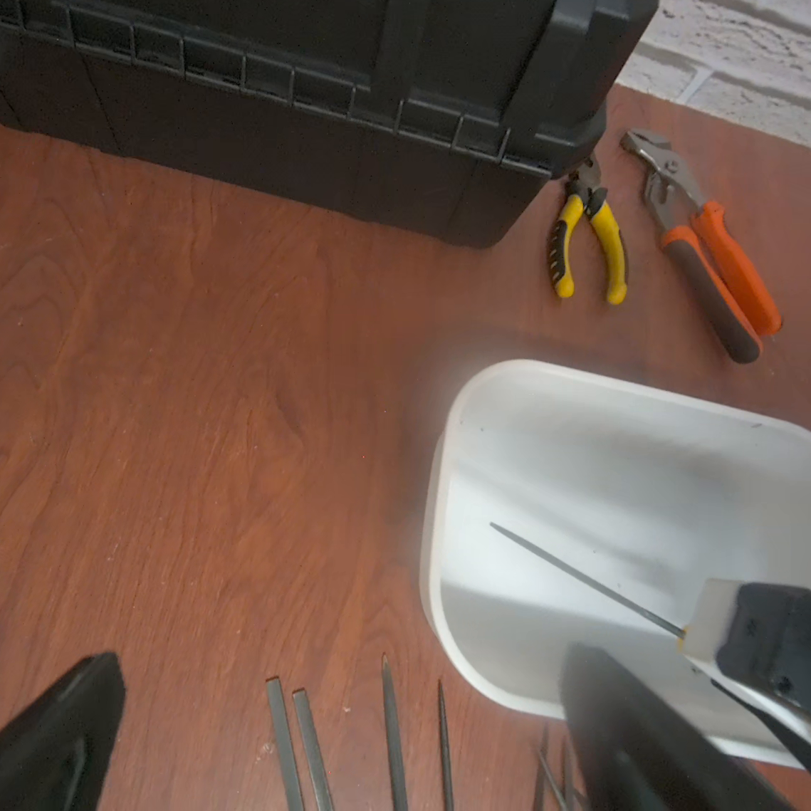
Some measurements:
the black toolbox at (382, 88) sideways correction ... Right 1.9 cm
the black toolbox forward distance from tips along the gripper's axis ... 22.8 cm
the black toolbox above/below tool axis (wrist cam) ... Up 10.9 cm
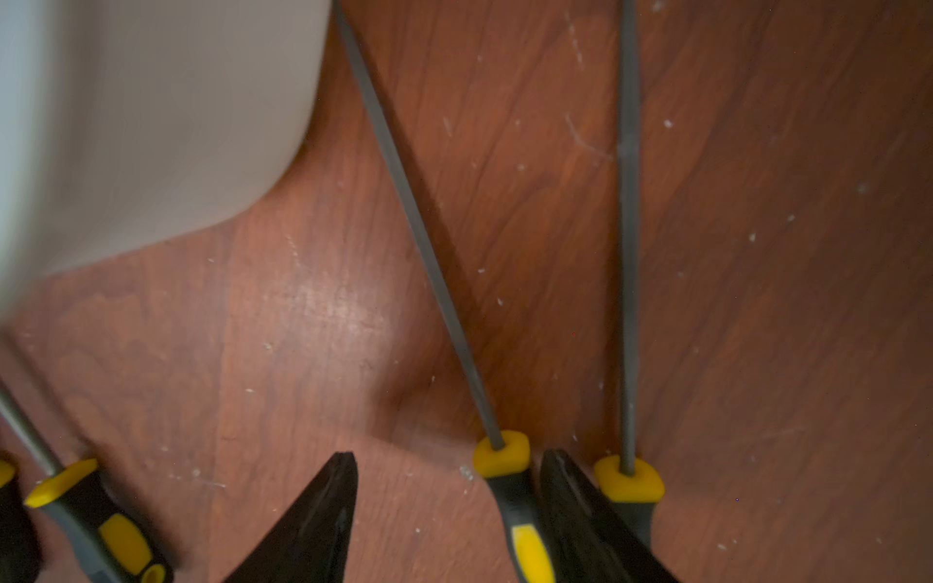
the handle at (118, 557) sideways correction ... Left 12.3 cm
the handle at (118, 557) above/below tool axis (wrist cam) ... Down 4.7 cm
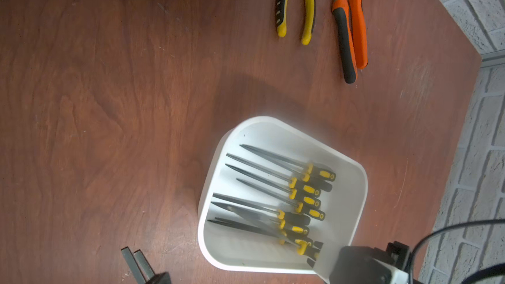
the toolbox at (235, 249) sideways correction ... Left 3.5 cm
